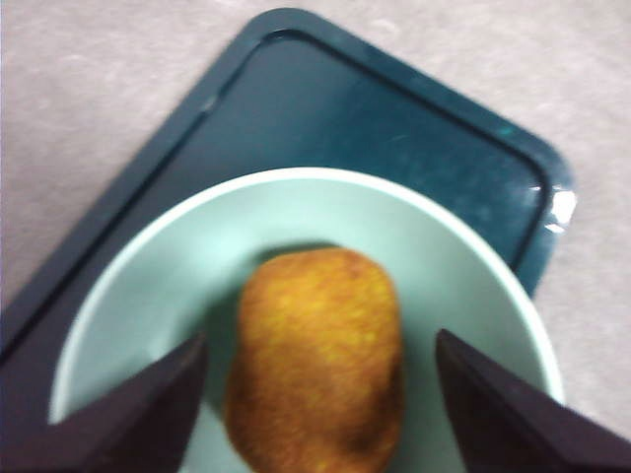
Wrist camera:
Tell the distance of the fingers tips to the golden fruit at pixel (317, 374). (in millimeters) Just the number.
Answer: 9
